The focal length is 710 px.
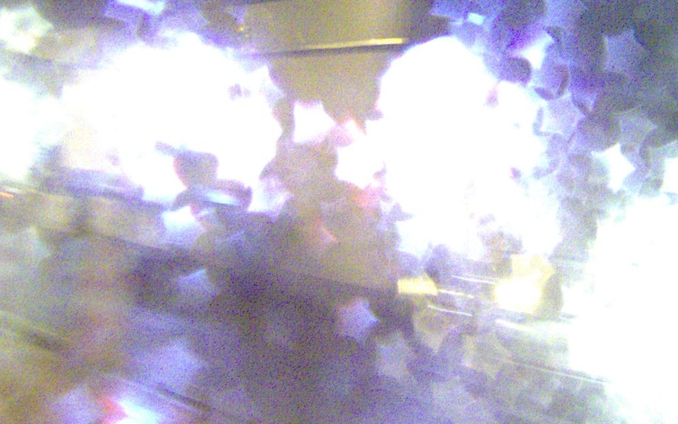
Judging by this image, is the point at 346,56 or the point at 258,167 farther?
the point at 258,167

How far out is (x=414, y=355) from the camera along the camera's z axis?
24.1ft

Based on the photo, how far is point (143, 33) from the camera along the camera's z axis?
45.9ft

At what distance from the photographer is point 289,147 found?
1102 centimetres

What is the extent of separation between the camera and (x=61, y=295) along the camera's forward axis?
277 inches

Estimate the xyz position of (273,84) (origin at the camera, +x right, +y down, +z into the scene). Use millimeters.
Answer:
(-986, -1901, 11406)

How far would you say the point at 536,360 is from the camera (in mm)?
7638

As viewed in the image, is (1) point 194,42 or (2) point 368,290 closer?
(2) point 368,290

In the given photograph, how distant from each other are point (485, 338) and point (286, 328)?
7.94 ft

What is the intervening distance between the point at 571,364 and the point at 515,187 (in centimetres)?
518

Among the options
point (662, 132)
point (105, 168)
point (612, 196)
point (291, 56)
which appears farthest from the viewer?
point (662, 132)

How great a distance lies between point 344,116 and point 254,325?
3.53 meters

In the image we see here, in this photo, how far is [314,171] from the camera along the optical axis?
1061cm

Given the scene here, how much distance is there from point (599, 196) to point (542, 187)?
2.59 m

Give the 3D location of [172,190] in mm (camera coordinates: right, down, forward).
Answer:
(-2391, -293, 10851)

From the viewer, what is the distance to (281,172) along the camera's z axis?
1116 cm

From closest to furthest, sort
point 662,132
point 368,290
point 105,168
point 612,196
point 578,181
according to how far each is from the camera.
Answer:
point 368,290, point 105,168, point 578,181, point 612,196, point 662,132

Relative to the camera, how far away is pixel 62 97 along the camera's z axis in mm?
16302

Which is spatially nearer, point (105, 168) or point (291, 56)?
point (291, 56)

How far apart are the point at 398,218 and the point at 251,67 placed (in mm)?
3635

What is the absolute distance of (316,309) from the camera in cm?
975

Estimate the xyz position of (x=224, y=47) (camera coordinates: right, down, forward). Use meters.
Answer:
(-1.84, -2.60, 12.25)

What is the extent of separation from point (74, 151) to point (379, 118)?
8.53 m
